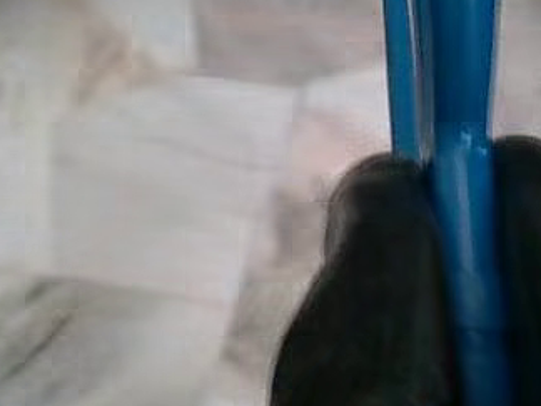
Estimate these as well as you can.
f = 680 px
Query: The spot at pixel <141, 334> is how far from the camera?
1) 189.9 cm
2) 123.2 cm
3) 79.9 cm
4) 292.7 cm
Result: 3
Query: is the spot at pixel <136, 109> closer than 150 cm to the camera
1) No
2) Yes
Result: 2
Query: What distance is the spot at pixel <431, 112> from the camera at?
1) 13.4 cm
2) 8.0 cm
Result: 2
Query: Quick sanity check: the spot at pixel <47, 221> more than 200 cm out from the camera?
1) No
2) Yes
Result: 1
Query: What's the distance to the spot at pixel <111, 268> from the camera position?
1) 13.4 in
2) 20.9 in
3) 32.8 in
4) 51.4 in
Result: 3
